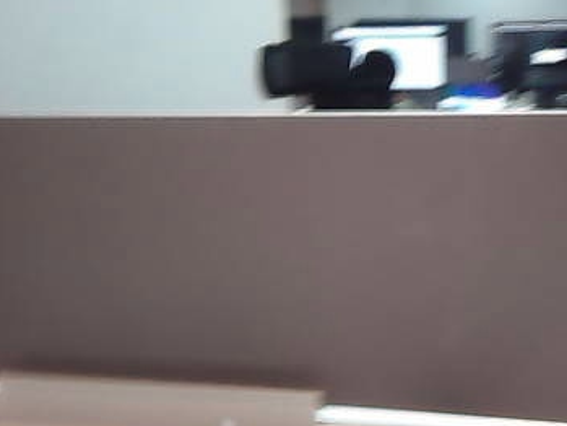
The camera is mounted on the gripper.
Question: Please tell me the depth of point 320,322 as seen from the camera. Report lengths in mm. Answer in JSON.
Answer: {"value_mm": 790}

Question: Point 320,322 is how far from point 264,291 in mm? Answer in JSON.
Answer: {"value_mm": 69}

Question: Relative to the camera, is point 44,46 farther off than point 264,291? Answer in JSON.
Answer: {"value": true}

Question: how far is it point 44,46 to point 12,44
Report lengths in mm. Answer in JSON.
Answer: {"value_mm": 86}

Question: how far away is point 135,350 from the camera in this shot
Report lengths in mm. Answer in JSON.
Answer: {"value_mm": 851}

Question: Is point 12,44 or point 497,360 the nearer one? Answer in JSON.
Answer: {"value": "point 497,360"}

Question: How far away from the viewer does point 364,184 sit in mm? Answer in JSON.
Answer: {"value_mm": 740}

